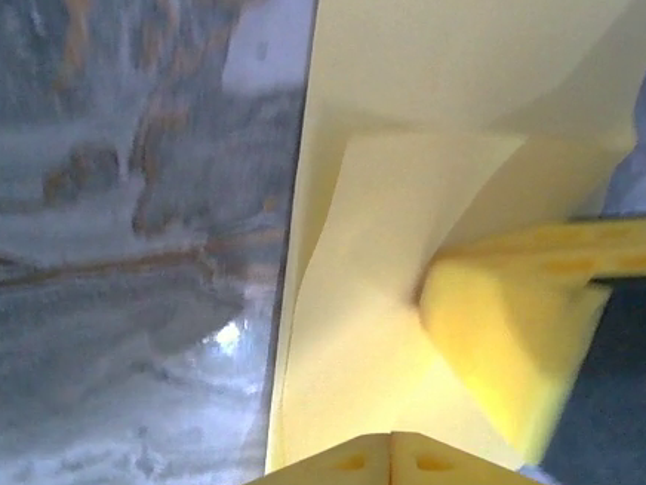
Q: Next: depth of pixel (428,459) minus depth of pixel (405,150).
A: -2.7 cm.
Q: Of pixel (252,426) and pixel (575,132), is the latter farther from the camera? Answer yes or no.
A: yes
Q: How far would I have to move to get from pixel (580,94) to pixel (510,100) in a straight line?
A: Roughly 2.4 cm in a straight line.
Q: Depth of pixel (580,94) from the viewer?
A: I'd say 12.8 cm.
